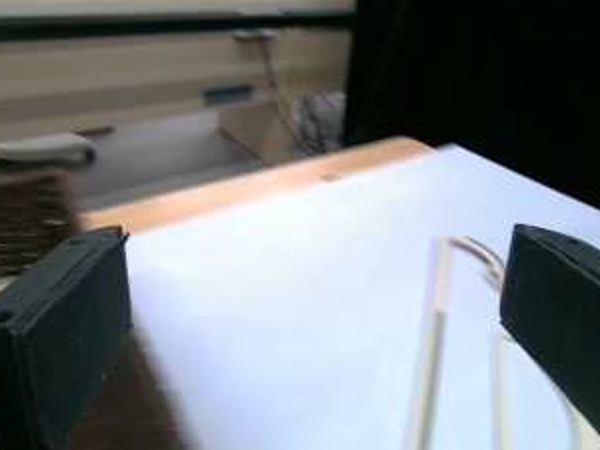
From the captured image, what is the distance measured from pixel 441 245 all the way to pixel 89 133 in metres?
1.988

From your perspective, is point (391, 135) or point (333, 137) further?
point (333, 137)

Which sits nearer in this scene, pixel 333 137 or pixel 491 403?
pixel 491 403

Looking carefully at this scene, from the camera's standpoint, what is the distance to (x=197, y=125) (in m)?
2.263

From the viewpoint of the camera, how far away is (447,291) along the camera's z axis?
17.17 inches

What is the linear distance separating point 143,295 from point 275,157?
1583 millimetres

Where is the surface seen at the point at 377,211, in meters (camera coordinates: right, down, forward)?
(0.095, -0.018, 0.551)

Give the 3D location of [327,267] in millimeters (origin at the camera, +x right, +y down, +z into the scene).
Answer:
(27, 43, 448)

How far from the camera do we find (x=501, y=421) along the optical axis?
321 mm

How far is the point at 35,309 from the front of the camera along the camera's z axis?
0.200 feet

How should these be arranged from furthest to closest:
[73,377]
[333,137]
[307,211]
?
1. [333,137]
2. [307,211]
3. [73,377]

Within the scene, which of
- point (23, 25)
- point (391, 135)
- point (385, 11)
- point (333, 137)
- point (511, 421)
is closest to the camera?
point (511, 421)

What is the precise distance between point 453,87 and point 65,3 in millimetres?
1137

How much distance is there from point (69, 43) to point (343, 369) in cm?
129.9

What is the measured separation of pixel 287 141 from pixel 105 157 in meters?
0.809

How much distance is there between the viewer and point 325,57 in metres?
1.764

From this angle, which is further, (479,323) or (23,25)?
(23,25)

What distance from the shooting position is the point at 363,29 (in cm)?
149.8

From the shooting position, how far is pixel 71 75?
1266mm

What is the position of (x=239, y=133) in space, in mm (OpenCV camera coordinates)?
(-302, -451, 2108)

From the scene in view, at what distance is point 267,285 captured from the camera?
415mm

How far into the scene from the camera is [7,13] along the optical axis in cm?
104.9

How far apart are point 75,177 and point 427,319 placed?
1.679 metres
